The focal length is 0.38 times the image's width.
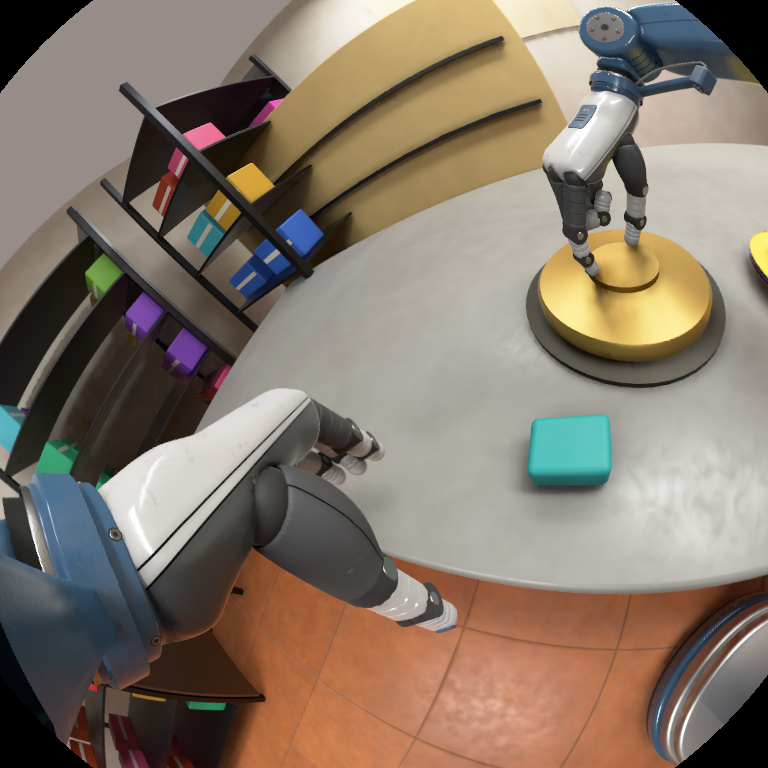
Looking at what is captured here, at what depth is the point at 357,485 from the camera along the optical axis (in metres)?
0.387

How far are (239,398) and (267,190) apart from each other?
3.618ft

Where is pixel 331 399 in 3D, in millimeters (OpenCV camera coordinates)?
(-101, 30, 552)

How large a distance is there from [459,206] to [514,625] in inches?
57.80

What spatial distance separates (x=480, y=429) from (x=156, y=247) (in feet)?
10.536

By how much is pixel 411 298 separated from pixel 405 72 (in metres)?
1.253

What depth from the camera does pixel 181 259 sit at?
4.729ft

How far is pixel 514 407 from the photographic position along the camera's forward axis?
0.316 m

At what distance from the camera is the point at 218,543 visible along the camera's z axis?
0.063 m

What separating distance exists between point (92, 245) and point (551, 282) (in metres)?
2.372

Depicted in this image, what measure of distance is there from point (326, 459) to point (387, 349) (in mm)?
310

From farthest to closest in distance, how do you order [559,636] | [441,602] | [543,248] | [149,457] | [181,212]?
[181,212], [559,636], [543,248], [441,602], [149,457]

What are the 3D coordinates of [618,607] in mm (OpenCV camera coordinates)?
(789, 752, 534)

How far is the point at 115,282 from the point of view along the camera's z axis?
44.02 inches

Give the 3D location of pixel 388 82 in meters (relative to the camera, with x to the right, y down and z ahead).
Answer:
(0.021, -1.415, 0.834)

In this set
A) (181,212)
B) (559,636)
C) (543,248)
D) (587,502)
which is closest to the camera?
(587,502)

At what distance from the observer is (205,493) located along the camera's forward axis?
69 mm

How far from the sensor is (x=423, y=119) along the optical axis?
3.201ft

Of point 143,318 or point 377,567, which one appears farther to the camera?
point 143,318

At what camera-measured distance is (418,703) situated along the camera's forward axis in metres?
0.646

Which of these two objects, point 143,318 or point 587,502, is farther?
point 143,318

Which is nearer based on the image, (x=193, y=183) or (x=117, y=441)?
(x=193, y=183)

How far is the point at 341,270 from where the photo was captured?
1050 mm
